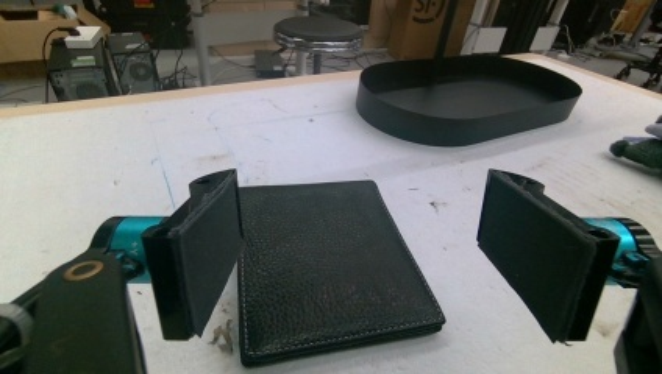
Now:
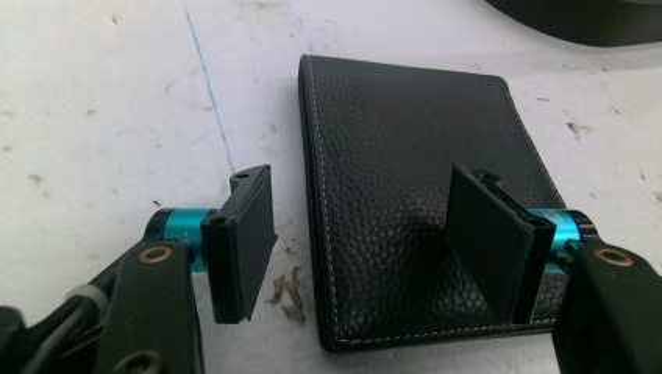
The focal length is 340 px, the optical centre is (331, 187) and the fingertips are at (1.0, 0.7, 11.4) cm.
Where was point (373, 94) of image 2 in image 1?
[279, 205]
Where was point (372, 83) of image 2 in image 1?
[278, 198]
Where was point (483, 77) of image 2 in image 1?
[359, 182]
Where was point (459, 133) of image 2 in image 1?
[341, 221]
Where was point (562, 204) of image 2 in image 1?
[413, 259]
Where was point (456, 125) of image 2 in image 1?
[340, 216]
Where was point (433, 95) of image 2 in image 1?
[325, 199]
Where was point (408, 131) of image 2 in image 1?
[301, 224]
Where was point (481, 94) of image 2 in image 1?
[356, 194]
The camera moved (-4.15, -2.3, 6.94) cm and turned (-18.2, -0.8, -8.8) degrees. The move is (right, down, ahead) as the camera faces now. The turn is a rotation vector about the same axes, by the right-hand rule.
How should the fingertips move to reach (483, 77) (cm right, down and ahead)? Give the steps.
In image 1: (359, 182)
Lens distortion: small
Without the rotation = (359, 182) rotated by (18.2, 0.8, 8.8) degrees = (375, 75)
Parallax in x = 375 - 483 = -108 px
Pixels from centre = 375 - 331 = 44 px
Depth = (focal length * move right - pixels from centre * move ahead) / parallax = (340 * (-4.15) - 44 * 6.94) / (-108) = (-1411 - 305.36) / (-108) = -1716.36 / (-108) = 15.9 cm
Right of the camera = (x - centre x) * depth / focal length = (483 - 331) * 15.9 / 340 = 7.1 cm
Down from the camera = (y - centre y) * depth / focal length = (77 - 187) * 15.9 / 340 = -5.1 cm
Offset = (right, down, depth) - fingertips = (7.1, -5.1, 15.9) - (1.0, 0.7, 11.4) = (6.1, -5.8, 4.5) cm
Between the fingers? no
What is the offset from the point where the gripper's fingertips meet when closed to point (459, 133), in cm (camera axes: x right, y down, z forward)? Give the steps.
In image 1: (341, 221)
Lens distortion: small
Without the rotation = (341, 221) rotated by (18.2, 0.8, 8.8) degrees = (349, 114)
Parallax in x = 349 - 459 = -110 px
Pixels from centre = 349 - 331 = 18 px
Depth = (focal length * move right - pixels from centre * move ahead) / parallax = (340 * (-4.15) - 18 * 6.94) / (-110) = (-1411 - 124.92) / (-110) = -1535.92 / (-110) = 14.0 cm
Right of the camera = (x - centre x) * depth / focal length = (459 - 331) * 14.0 / 340 = 5.3 cm
Down from the camera = (y - centre y) * depth / focal length = (133 - 187) * 14.0 / 340 = -2.2 cm
Offset = (right, down, depth) - fingertips = (5.3, -2.2, 14.0) - (1.0, 0.7, 11.4) = (4.3, -2.9, 2.6) cm
Between the fingers? no
